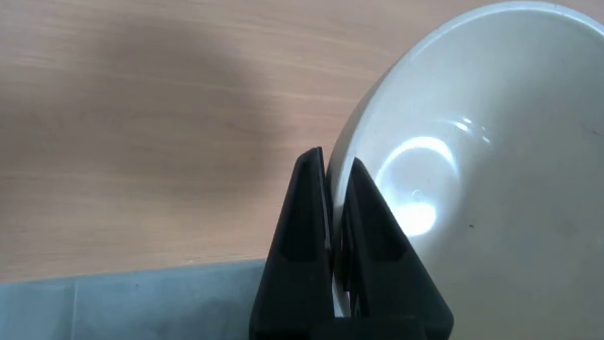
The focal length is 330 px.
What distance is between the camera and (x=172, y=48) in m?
0.27

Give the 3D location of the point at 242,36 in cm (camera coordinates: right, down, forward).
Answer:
(-5.4, -12.1, 30.1)

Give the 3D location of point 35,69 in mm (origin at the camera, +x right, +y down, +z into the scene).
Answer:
(-176, -66, 218)

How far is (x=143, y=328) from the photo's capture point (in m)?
0.84

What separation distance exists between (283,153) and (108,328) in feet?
2.70

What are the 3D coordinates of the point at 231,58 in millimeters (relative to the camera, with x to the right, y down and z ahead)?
(-60, -96, 287)

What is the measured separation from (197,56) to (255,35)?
0.06 meters

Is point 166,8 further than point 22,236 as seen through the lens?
Yes

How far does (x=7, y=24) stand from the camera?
0.728ft

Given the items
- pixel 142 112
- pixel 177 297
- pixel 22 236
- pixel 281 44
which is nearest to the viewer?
pixel 22 236

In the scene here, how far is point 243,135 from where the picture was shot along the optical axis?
0.863 ft

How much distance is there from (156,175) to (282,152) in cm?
9.7

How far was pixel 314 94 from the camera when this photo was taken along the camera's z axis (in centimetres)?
31.0

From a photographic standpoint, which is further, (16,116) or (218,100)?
(218,100)

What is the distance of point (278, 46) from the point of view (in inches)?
12.40

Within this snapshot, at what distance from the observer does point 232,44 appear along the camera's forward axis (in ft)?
0.96

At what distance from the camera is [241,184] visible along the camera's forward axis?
0.25m

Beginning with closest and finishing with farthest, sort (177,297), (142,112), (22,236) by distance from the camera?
(22,236) < (142,112) < (177,297)

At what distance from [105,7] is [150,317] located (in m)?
0.82

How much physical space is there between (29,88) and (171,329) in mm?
824

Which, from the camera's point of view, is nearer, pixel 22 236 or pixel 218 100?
pixel 22 236

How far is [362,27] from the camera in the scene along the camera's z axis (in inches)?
14.90

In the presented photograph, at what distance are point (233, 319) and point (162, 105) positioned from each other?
83.8 cm
